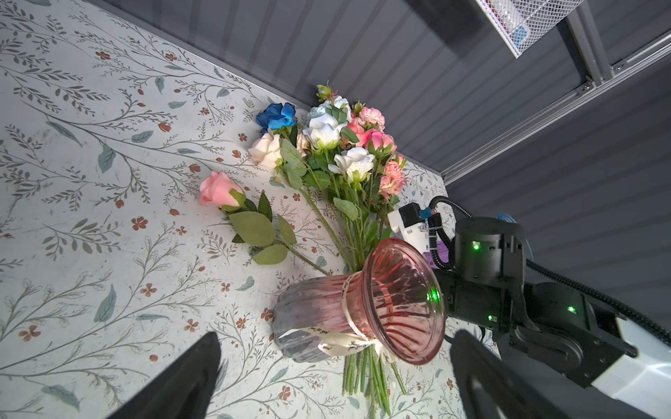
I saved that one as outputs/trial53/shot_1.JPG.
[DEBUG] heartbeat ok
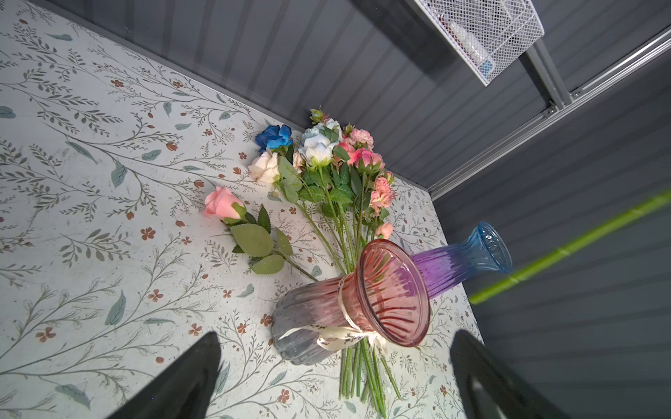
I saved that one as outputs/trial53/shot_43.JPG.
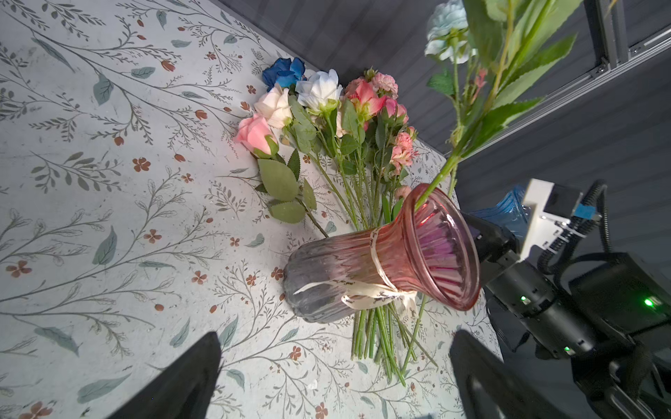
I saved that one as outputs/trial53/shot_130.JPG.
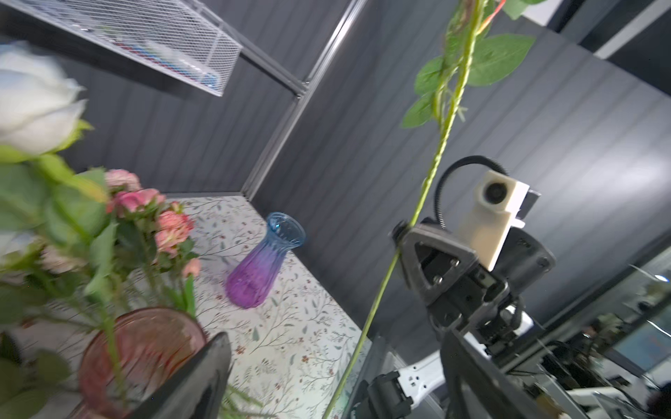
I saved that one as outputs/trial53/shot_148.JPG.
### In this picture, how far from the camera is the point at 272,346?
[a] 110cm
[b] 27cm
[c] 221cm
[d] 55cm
[d]

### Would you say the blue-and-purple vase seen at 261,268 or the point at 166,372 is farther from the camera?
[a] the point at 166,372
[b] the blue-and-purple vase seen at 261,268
[b]

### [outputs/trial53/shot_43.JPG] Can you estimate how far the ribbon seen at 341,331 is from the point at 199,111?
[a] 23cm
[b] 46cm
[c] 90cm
[b]

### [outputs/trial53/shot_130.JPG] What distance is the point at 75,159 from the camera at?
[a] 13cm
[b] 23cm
[b]

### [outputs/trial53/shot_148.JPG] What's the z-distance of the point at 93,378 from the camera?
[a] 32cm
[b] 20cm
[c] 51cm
[b]

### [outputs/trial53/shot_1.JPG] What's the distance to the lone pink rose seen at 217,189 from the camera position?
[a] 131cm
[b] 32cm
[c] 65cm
[b]

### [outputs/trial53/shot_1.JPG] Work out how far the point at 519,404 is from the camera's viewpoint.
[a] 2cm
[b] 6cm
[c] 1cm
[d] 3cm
[b]

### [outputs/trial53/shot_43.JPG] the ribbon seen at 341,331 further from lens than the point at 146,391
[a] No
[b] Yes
[b]

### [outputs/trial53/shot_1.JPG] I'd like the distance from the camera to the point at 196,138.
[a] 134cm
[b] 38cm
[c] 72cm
[b]

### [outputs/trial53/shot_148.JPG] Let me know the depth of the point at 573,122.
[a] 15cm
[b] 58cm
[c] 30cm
[b]

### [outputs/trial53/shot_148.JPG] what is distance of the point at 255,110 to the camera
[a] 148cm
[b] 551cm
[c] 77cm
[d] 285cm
[c]

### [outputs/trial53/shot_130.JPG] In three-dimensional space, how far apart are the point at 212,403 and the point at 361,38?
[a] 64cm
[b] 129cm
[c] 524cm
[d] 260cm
[a]

